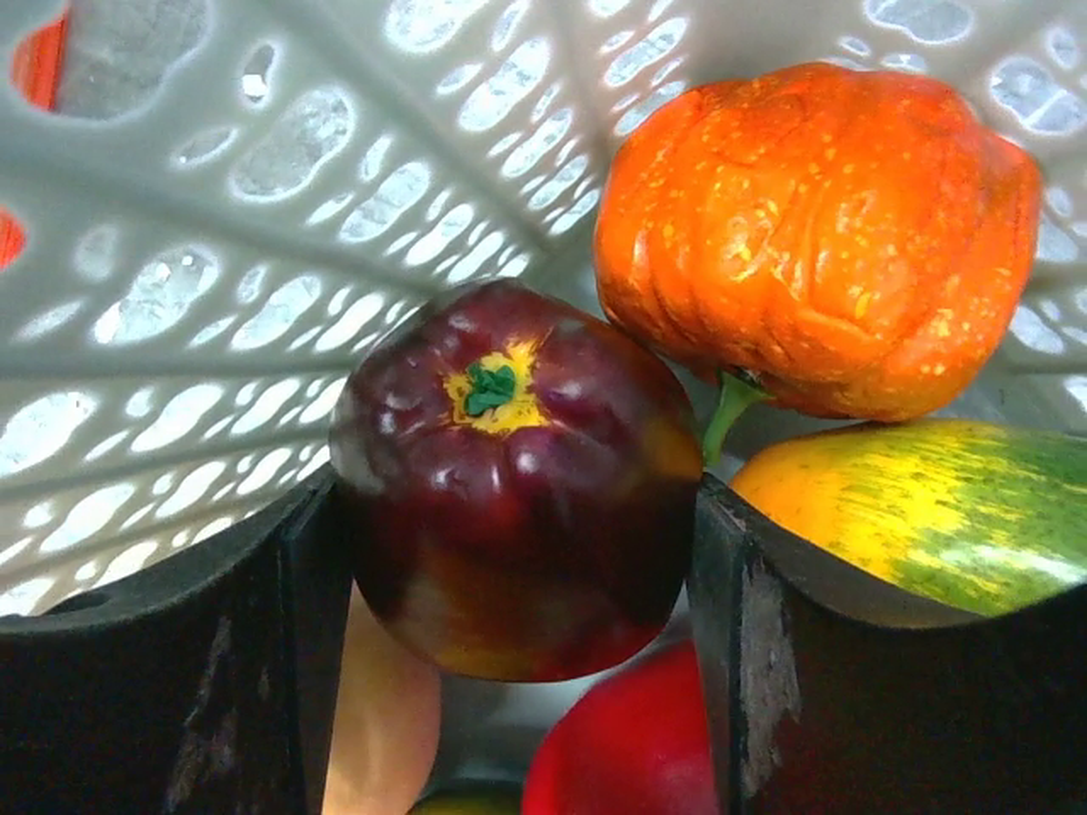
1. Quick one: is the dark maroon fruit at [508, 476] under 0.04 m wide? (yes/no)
No
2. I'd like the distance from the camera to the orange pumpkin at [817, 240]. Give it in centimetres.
10.9
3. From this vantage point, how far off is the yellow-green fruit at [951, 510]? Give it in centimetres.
12.2
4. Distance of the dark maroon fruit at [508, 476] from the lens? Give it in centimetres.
10.5
